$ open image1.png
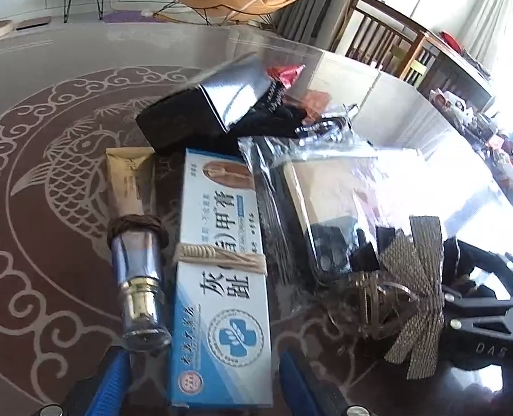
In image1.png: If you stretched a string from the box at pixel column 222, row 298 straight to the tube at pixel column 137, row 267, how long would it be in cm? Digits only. 4
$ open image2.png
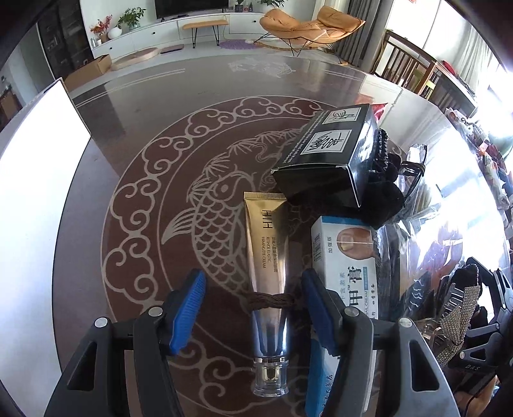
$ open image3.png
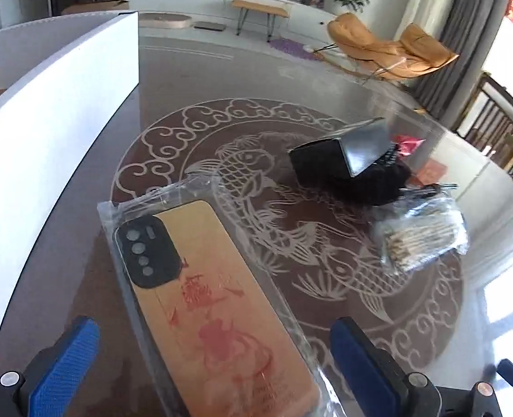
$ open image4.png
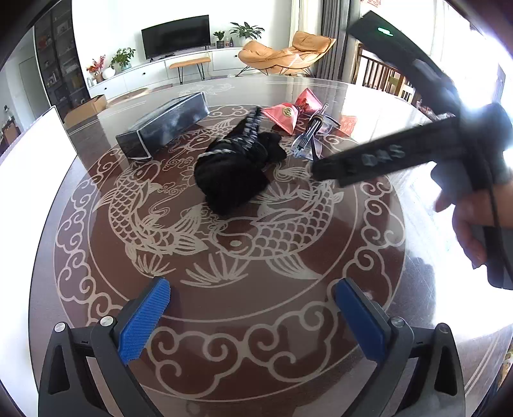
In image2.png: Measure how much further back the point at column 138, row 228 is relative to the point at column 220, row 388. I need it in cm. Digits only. 4
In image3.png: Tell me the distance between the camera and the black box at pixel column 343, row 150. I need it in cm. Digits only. 21
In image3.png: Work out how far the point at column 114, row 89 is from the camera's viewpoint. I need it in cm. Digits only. 25
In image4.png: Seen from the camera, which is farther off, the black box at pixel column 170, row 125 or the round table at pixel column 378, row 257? black box
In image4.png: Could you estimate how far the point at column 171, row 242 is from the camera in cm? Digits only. 13
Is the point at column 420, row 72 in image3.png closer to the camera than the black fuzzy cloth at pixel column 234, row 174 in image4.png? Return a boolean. False
